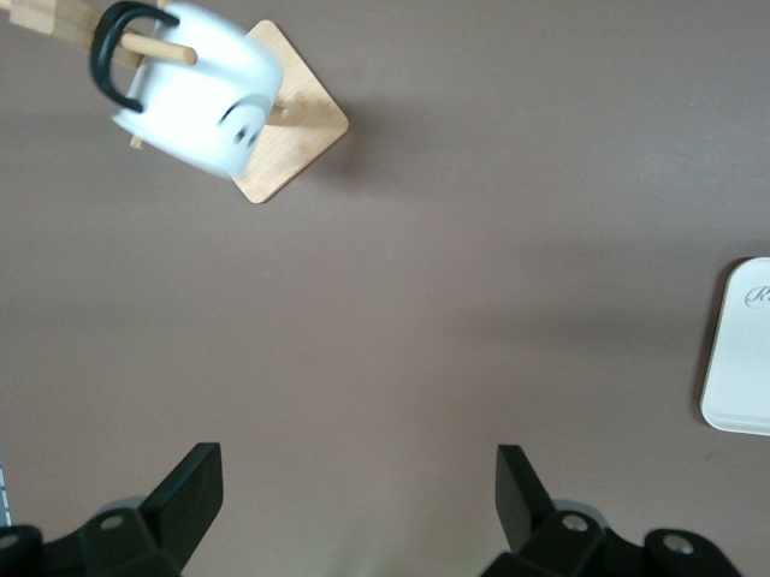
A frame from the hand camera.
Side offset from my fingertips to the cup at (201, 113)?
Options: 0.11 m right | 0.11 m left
0.11 m left
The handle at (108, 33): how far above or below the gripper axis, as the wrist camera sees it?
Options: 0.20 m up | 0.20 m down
0.20 m up
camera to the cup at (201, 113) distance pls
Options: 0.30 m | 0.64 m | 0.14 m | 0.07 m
0.30 m
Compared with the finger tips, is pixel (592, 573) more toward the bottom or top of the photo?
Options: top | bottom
bottom
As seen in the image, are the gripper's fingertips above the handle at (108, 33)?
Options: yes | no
no
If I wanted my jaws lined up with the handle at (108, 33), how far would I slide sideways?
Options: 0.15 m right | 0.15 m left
0.15 m left
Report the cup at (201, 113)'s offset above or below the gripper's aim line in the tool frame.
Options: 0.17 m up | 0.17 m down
0.17 m up
